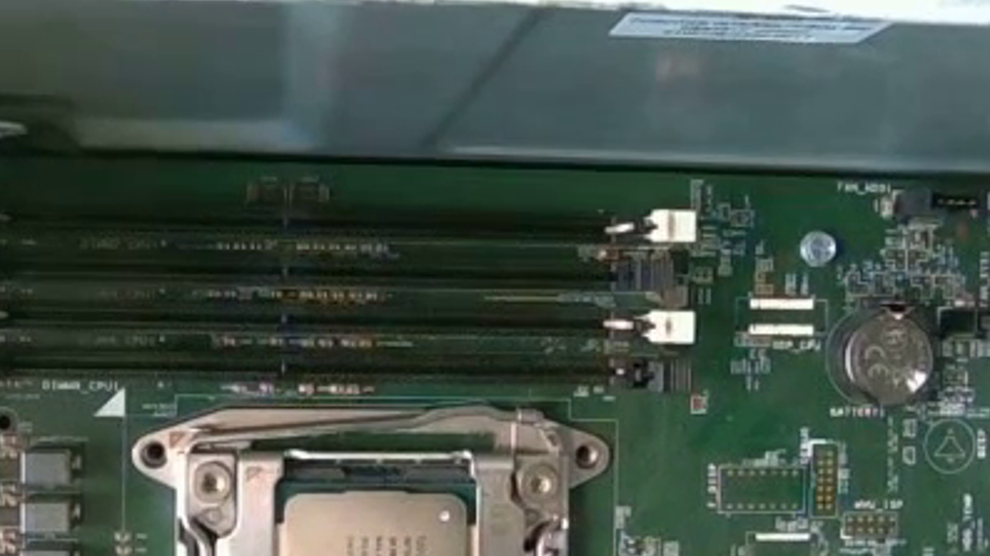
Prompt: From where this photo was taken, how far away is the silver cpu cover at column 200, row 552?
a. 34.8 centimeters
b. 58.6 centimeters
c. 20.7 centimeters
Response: c

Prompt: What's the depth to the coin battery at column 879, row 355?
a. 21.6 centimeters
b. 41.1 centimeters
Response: a

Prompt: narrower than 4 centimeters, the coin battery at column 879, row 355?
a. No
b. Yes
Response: b

